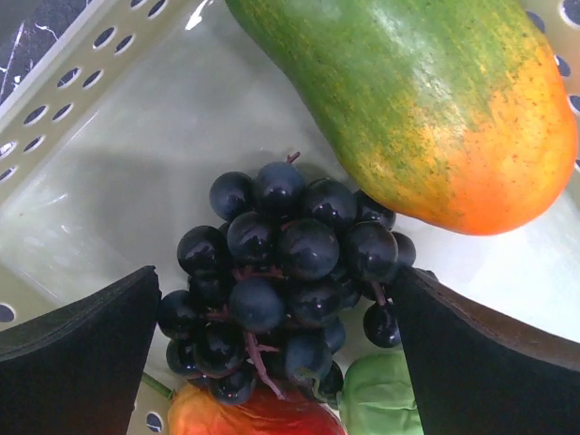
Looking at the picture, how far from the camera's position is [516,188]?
114 millimetres

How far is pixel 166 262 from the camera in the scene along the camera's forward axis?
0.167 m

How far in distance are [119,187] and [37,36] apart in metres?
0.058

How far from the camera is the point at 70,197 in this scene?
15.5cm

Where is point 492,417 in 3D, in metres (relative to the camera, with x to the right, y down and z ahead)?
(0.040, 0.040, 0.080)

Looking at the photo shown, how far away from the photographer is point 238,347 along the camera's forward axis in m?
0.133

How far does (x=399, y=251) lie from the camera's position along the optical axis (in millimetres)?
141

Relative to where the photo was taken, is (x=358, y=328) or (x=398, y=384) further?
(x=358, y=328)

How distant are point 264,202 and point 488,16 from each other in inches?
3.09

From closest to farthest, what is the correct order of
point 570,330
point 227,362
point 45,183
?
point 227,362 < point 45,183 < point 570,330

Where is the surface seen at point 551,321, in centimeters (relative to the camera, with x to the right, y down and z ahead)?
(12.3, 4.9, 19.2)

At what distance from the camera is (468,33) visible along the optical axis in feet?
0.321

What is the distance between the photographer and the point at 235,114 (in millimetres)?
149

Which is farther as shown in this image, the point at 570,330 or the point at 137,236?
the point at 570,330

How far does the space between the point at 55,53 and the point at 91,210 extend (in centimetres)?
7.1

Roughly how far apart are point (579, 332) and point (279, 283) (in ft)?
0.527

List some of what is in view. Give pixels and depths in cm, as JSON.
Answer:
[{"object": "mango", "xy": [426, 97], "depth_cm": 10.1}]

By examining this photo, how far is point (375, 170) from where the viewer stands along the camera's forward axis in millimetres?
115
